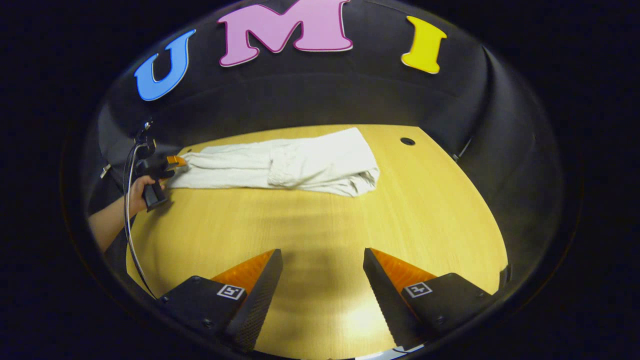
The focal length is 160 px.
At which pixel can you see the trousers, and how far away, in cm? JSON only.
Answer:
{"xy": [280, 163], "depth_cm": 36.1}

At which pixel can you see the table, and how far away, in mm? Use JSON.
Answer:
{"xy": [324, 240], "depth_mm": 268}

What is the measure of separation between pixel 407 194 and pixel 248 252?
14.20 inches

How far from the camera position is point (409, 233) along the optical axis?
26.1cm

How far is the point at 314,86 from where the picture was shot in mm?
400

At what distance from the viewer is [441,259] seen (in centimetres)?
20.7

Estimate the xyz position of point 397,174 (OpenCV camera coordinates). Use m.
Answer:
(0.194, -0.027, 0.375)

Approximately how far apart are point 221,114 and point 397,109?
0.642 m

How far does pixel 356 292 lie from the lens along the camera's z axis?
19.5cm

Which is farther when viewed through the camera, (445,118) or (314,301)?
(445,118)

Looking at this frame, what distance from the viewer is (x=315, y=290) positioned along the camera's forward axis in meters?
0.203

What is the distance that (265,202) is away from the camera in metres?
0.334

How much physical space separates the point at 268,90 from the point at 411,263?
609 mm

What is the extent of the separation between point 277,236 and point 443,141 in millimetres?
776

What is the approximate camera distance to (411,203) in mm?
310

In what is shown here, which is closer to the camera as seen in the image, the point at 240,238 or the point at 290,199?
the point at 240,238

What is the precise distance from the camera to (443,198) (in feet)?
1.009

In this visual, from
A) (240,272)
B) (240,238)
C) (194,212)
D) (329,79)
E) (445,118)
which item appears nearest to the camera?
(240,272)

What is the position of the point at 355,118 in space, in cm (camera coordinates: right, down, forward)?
(12.8, -27.1, 53.3)
